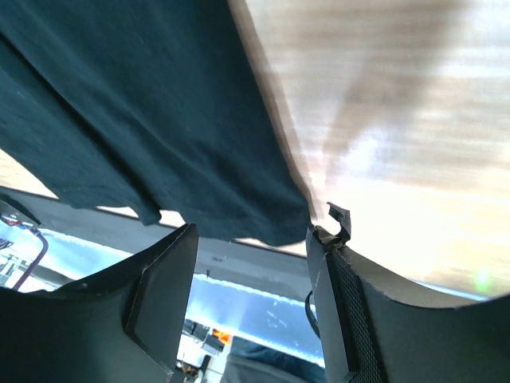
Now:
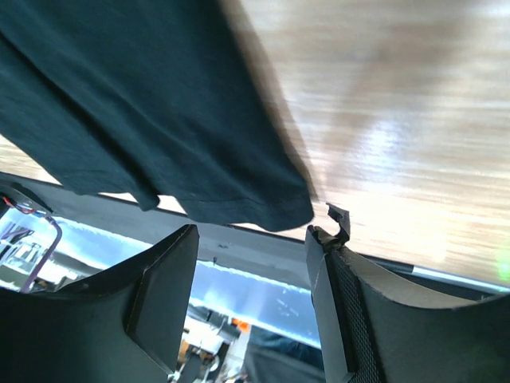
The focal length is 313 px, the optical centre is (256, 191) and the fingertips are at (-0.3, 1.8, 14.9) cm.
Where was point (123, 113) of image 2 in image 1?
[138, 136]
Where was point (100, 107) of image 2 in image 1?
[114, 129]
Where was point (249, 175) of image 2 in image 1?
[256, 195]
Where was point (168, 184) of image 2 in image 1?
[174, 201]
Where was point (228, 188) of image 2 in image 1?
[234, 206]
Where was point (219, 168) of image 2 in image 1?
[227, 188]
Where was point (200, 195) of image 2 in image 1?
[205, 212]
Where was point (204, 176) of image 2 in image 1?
[211, 195]
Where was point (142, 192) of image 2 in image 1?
[145, 208]
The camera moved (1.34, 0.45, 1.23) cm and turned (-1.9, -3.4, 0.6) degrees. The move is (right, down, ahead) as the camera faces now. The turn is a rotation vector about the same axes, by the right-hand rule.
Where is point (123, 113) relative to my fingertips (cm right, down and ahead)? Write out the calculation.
In image 1: (138, 136)
Lens distortion: small
With the camera's turn undone = (138, 136) rotated by (1.9, 3.4, -0.6) degrees = (158, 128)
Shift in x = 158 - 123 = 35 px
Pixels from centre = 158 - 256 = -98 px
Depth = (focal length * move right - pixels from centre * move ahead) / shift = (313 * 1.34 - (-98) * 1.23) / 35 = (419.42 - (-120.54)) / 35 = 539.96 / 35 = 15.4 cm
Right of the camera = (x - centre x) * depth / focal length = (123 - 256) * 15.4 / 313 = -6.5 cm
Down from the camera = (y - centre y) * depth / focal length = (113 - 191) * 15.4 / 313 = -3.8 cm
Offset = (right, down, depth) - fingertips = (-6.5, -3.8, 15.4) - (-0.3, 1.8, 14.9) = (-6.2, -5.6, 0.5) cm
Is that point where the fingertips would close? no
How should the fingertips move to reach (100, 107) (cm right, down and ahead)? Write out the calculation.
In image 1: (114, 129)
Lens distortion: small
With the camera's turn undone = (114, 129) rotated by (1.9, 3.4, -0.6) degrees = (134, 121)
Shift in x = 134 - 100 = 34 px
Pixels from centre = 134 - 256 = -122 px
Depth = (focal length * move right - pixels from centre * move ahead) / shift = (313 * 1.34 - (-122) * 1.23) / 34 = (419.42 - (-150.06)) / 34 = 569.48 / 34 = 16.7 cm
Right of the camera = (x - centre x) * depth / focal length = (100 - 256) * 16.7 / 313 = -8.3 cm
Down from the camera = (y - centre y) * depth / focal length = (107 - 191) * 16.7 / 313 = -4.5 cm
Offset = (right, down, depth) - fingertips = (-8.3, -4.5, 16.7) - (-0.3, 1.8, 14.9) = (-8.0, -6.3, 1.8) cm
Is that point where the fingertips would close? no
